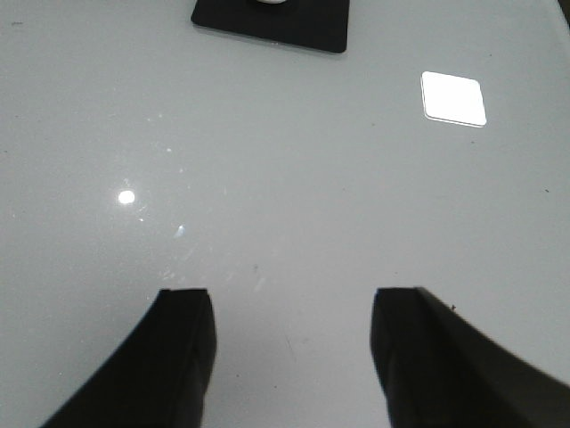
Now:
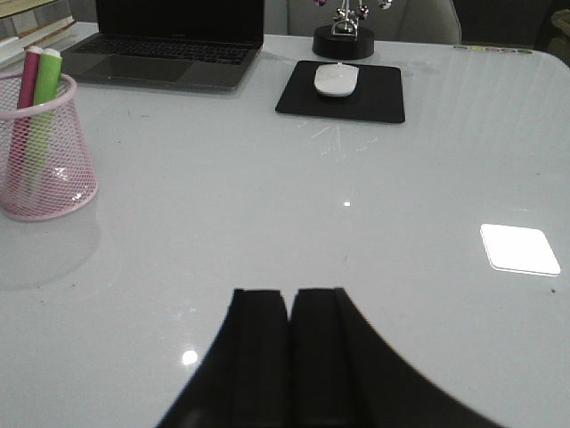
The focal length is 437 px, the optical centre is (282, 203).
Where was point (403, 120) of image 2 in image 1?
[343, 49]
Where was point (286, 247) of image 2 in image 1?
[191, 252]
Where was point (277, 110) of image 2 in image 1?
[193, 20]
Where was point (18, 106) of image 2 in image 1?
out of view
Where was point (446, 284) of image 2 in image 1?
[353, 301]
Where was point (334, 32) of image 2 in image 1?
out of view
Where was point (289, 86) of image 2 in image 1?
out of view
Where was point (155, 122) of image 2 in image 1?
[31, 34]
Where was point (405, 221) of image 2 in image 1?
[324, 212]
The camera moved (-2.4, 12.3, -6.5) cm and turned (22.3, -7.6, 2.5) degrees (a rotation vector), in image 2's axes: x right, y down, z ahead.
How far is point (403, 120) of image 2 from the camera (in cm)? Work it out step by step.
Same point in image 1: (343, 49)
Lens distortion: small
With the camera's turn undone = (343, 49) rotated by (-22.3, 7.6, -2.5) degrees = (396, 220)
Disparity in y = 220 - 120 = 100 px
Pixels from centre = 220 - 203 = 17 px
Depth = (focal length * move down - pixels from centre * move ahead) / disparity = (437 * 12.3 - 17 * (-6.5)) / 100 = (5375.1 - (-110.5)) / 100 = 5485.6 / 100 = 54.9 cm
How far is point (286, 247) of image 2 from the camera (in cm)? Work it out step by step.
Same point in image 1: (191, 252)
Lens distortion: small
With the camera's turn undone = (191, 252) rotated by (-22.3, 7.6, -2.5) degrees = (249, 443)
Disparity in y = 443 - 247 = 196 px
Pixels from centre = 443 - 203 = 240 px
Depth = (focal length * move down - pixels from centre * move ahead) / disparity = (437 * 12.3 - 240 * (-6.5)) / 196 = (5375.1 - (-1560)) / 196 = 6935.1 / 196 = 35.4 cm
